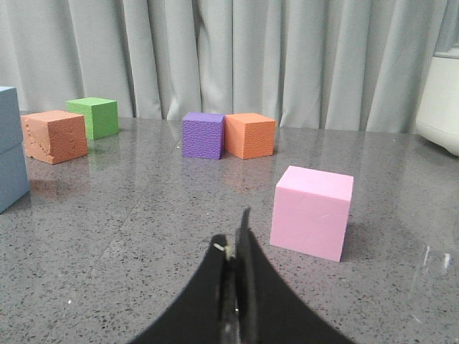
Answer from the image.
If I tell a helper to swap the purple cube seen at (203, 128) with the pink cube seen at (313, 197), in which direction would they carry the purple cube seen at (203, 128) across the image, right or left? right
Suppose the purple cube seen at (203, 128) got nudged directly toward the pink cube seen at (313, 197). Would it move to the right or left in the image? right
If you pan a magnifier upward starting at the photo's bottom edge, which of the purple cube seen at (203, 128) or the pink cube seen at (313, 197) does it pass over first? the pink cube
